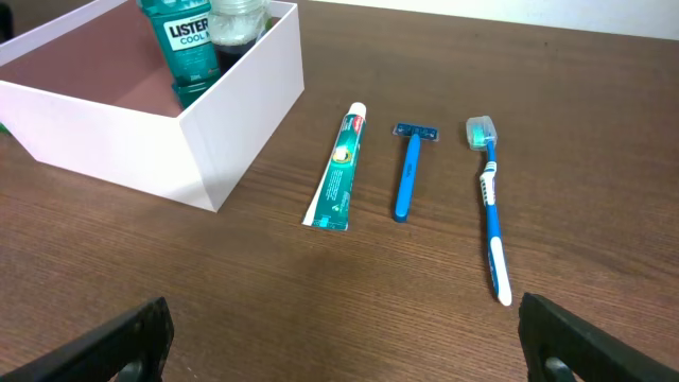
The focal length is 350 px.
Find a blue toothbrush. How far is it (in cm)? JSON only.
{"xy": [482, 136], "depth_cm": 32.4}
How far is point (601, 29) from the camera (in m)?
0.499
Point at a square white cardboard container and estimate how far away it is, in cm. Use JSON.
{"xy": [180, 158], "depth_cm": 23.5}
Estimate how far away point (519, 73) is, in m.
0.422
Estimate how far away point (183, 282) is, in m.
0.239
